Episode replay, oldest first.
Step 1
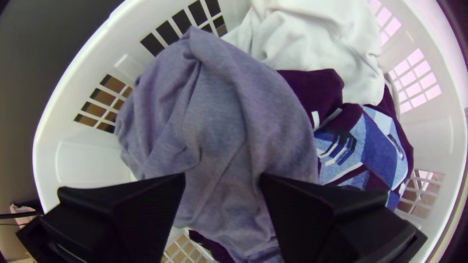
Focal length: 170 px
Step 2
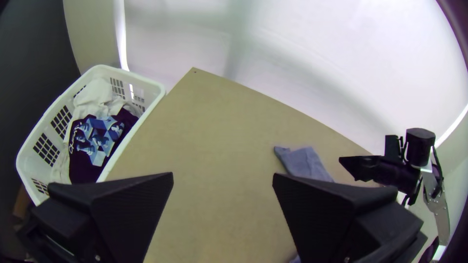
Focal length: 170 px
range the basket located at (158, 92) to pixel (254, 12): 41.6 centimeters
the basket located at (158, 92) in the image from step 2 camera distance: 53.2 centimeters
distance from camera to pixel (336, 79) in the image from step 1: 10.9 centimeters
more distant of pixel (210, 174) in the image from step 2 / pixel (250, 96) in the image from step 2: pixel (250, 96) in the image from step 2
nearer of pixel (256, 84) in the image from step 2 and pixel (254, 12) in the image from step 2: pixel (254, 12) in the image from step 2
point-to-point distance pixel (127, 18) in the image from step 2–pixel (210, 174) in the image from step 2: 72.1 centimeters
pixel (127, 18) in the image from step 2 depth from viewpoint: 51.4 centimeters
